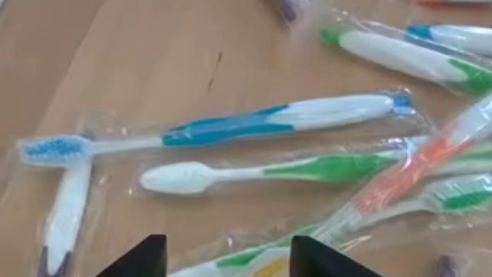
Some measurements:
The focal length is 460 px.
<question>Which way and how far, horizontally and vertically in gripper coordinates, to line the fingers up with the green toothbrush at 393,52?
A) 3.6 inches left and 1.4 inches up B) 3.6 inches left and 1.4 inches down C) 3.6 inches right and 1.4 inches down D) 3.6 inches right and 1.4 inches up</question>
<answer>D</answer>
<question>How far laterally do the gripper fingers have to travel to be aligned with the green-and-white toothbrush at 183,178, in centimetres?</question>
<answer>1.1 centimetres left</answer>
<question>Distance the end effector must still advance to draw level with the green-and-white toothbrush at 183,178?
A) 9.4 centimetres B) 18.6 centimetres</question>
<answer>A</answer>
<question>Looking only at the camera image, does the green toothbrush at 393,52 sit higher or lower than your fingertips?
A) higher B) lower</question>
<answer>A</answer>
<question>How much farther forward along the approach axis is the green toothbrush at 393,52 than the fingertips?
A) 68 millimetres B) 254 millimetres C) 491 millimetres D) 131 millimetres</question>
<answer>D</answer>
